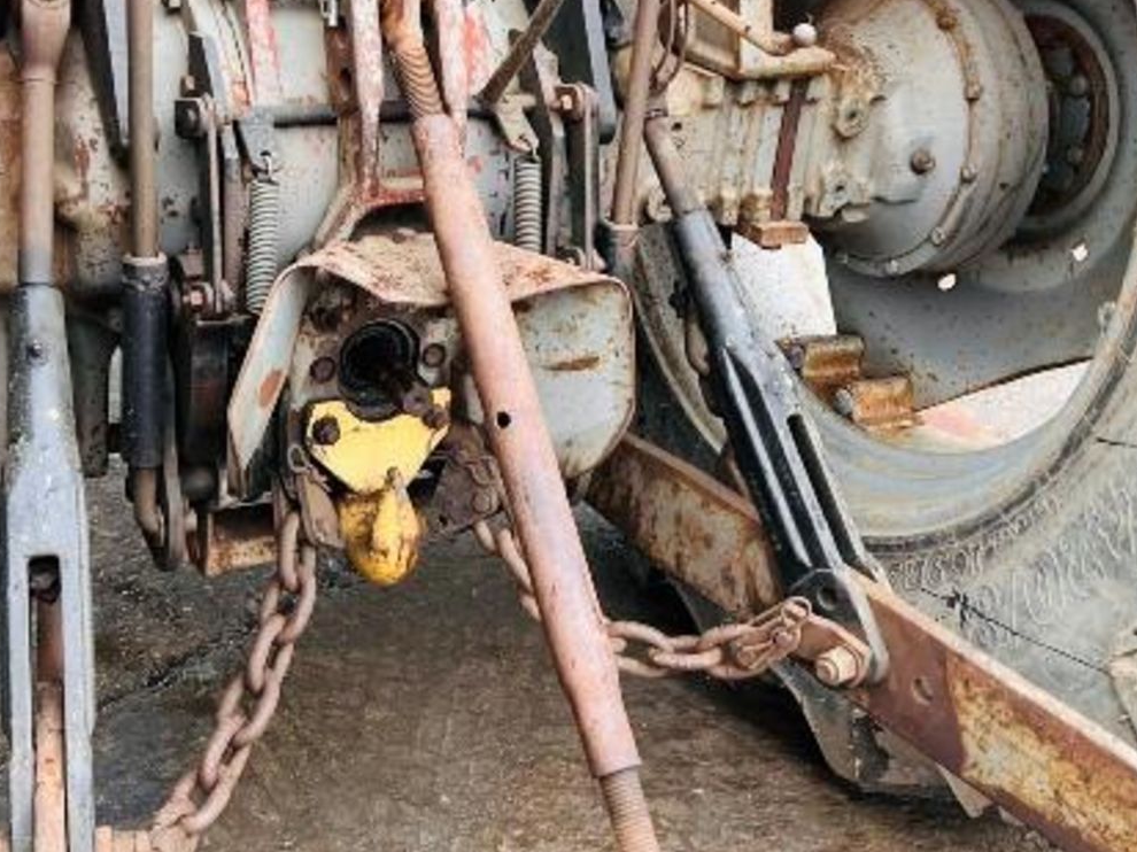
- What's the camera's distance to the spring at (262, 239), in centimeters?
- 181.9 centimeters.
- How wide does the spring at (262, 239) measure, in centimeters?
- 2.4 centimeters.
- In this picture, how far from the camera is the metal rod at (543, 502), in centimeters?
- 156.9 centimeters.
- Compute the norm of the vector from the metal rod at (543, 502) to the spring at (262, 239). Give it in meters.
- 0.368 meters.
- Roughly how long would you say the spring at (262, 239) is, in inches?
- 4.2 inches.
